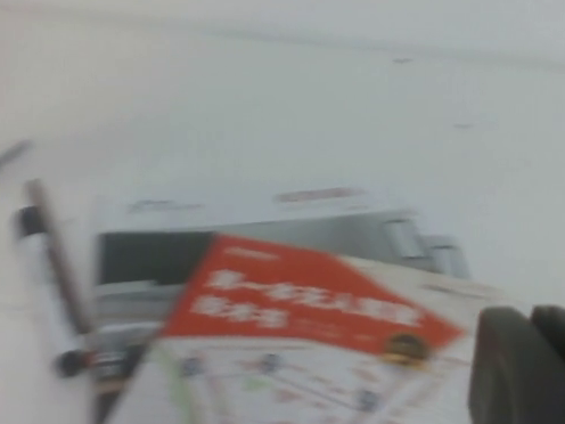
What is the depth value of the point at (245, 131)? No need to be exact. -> Estimated at 61 cm.
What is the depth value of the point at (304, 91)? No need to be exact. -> Estimated at 69 cm.
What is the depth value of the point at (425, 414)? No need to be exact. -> Estimated at 34 cm.
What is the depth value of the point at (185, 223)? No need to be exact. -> Estimated at 49 cm.
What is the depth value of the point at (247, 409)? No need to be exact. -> Estimated at 34 cm.
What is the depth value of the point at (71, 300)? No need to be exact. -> Estimated at 41 cm.
